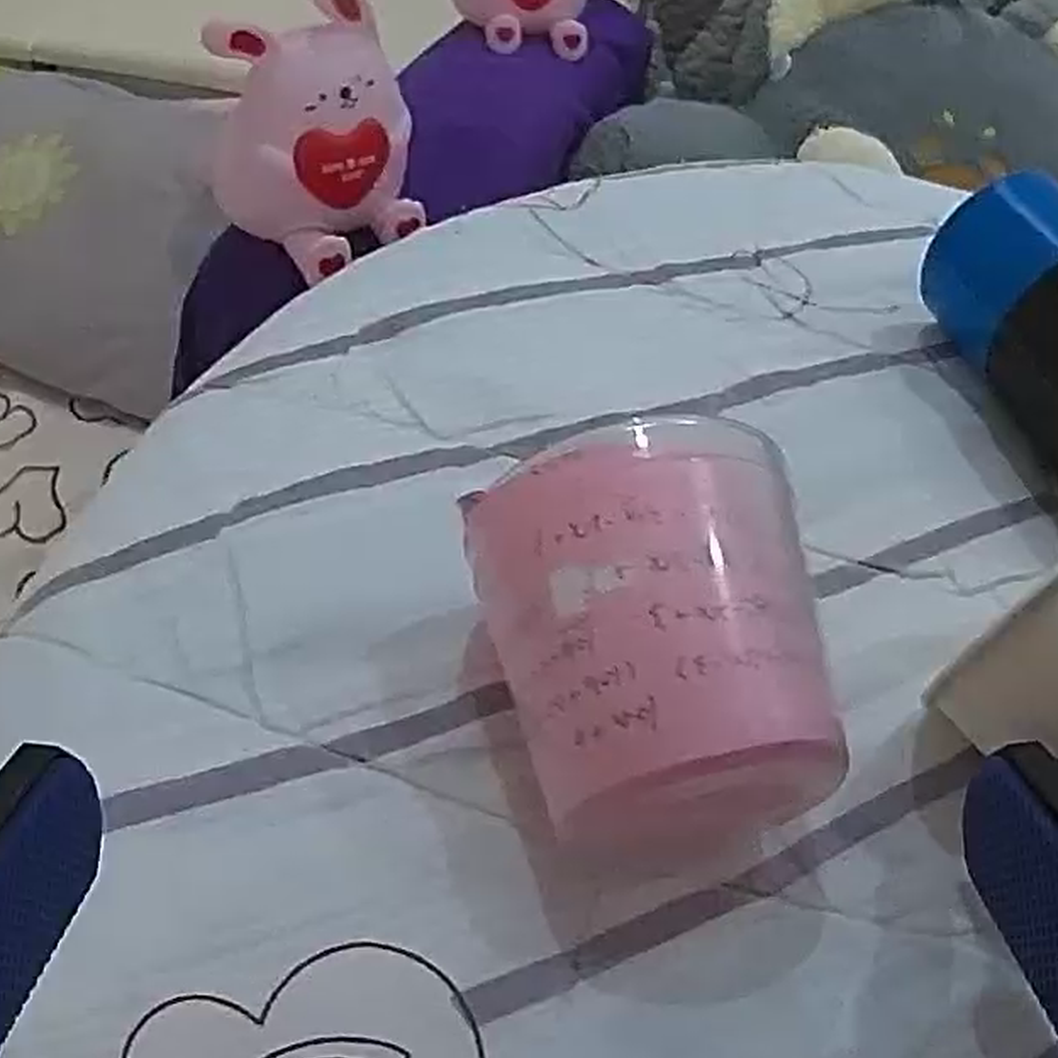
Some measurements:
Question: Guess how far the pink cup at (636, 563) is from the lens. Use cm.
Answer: I'd estimate 18.1 cm.

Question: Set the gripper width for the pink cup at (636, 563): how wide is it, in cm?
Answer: My estimate is 5.9 cm.

